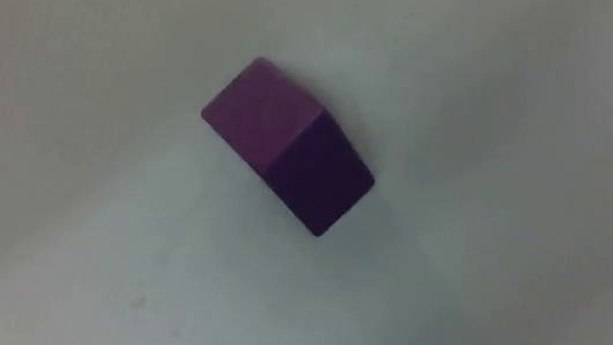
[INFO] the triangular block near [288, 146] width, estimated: 2.8 centimeters
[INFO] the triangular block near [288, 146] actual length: 5.6 centimeters
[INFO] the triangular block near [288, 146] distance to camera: 20.5 centimeters
